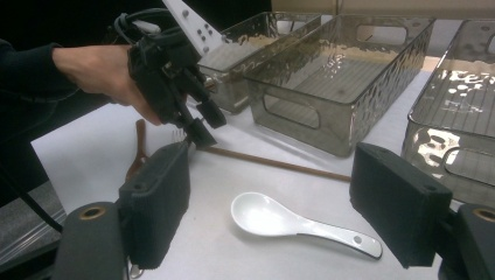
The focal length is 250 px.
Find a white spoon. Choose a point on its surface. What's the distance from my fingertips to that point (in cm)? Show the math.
Where the fingertips would meet: pixel (267, 159), depth ~ 11.2 cm
White spoon: pixel (262, 216), depth ~ 25.1 cm
Forward = object depth - fingertip depth = 25.1 - 11.2 = 13.9 cm
Right of the fingertips ~ 0.6 cm
Down from the fingertips ~ 6.6 cm
Total distance = sqrt(forward**2 + right**2 + down**2) = sqrt(13.9**2 + 0.6**2 + 6.6**2) = 15.4 cm
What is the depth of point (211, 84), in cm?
40.0
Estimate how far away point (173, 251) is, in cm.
24.9
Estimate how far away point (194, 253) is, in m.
0.243
